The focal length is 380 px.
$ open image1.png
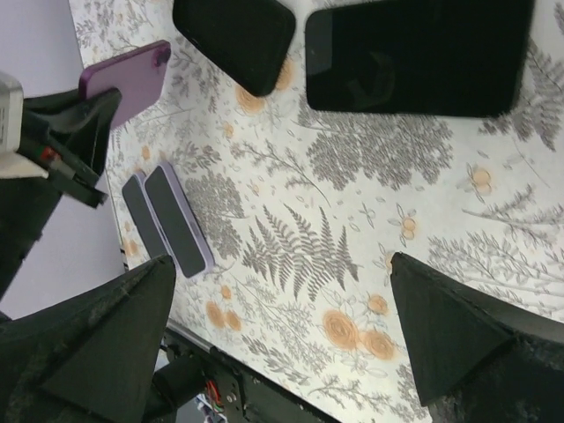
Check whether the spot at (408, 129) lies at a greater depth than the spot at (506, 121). yes
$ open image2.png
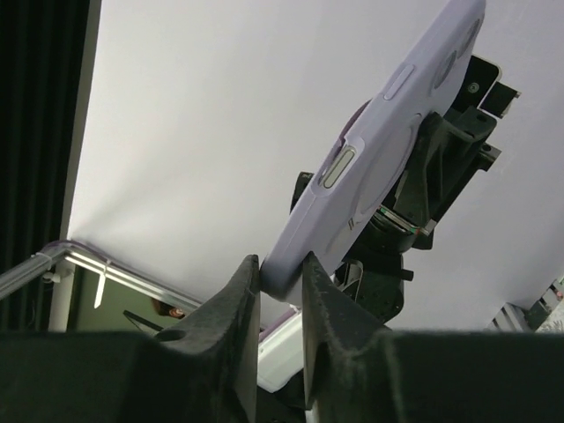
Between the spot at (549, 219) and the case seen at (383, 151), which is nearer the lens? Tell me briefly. Looks like the case seen at (383, 151).
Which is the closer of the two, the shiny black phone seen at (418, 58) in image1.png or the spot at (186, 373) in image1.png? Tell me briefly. The shiny black phone seen at (418, 58) in image1.png.
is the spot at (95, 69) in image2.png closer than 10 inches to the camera no
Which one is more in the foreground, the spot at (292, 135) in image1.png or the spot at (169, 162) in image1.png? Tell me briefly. The spot at (292, 135) in image1.png is closest.
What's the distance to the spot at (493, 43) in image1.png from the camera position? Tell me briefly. I'd estimate 8.1 inches.
